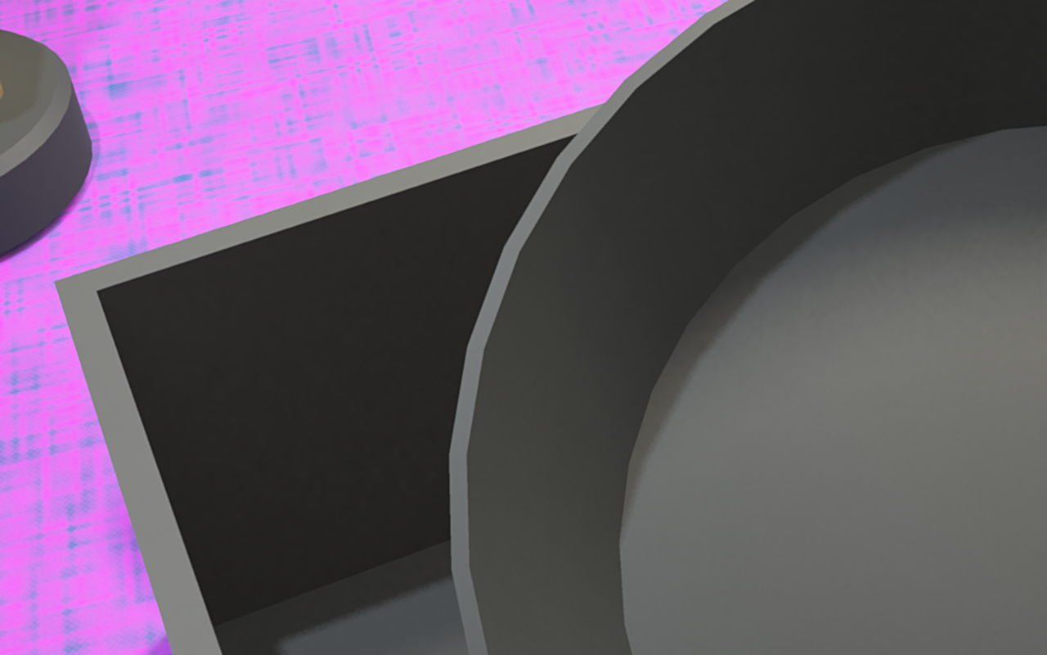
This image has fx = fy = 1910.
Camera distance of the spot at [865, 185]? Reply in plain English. Roughly 391 mm.
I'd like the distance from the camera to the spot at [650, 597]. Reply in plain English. Close to 355 mm.
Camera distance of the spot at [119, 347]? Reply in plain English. Roughly 433 mm from the viewpoint.
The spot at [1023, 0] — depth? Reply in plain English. 379 mm or so.
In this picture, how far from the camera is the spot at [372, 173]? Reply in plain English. 643 mm or so.
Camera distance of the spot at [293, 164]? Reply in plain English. Roughly 652 mm from the viewpoint.
